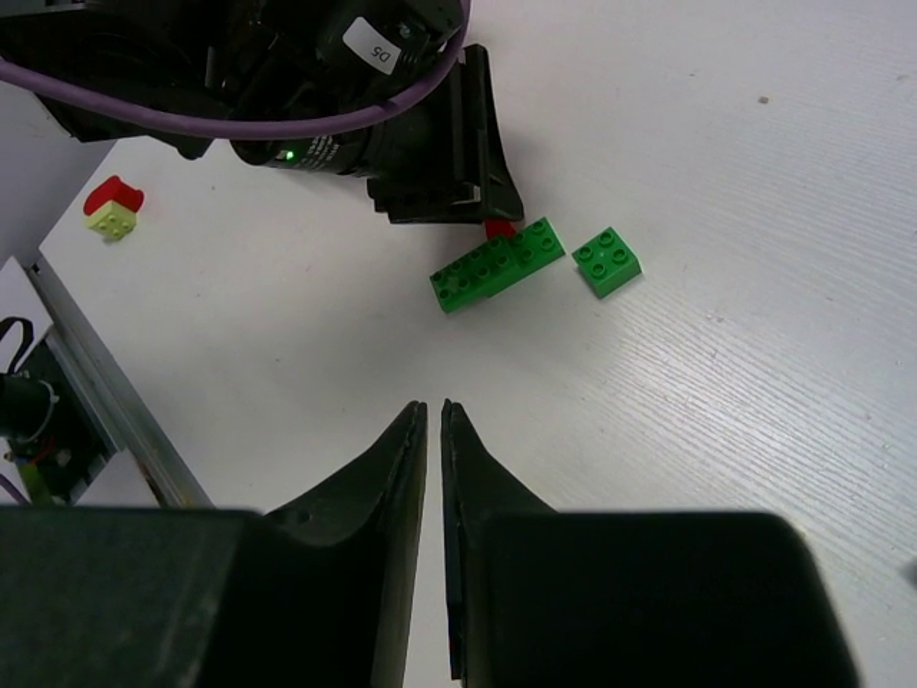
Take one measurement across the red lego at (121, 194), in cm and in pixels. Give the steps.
Real size ~ 6.4 cm
Edges: (88, 197), (144, 193)
Size in the image = sqrt((144 - 88)**2 + (197 - 193)**2) = 56 px
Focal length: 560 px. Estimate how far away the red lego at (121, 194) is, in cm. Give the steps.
Distance from the camera = focal length * real size / size in the image = 560 * 6.4 / 56 = 64.0 cm
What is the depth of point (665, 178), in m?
0.38
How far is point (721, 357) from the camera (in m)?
0.33
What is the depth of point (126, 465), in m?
0.52
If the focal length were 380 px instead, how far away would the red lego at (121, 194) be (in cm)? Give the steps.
Distance from the camera = focal length * real size / size in the image = 380 * 6.4 / 56 = 43.4 cm
